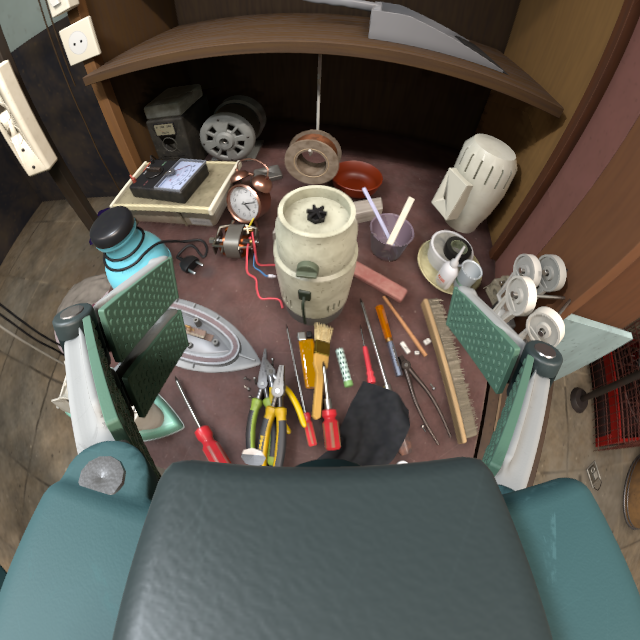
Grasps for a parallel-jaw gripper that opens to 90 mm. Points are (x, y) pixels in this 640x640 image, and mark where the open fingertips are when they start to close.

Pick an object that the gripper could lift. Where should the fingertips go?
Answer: [[223, 234], [261, 255]]

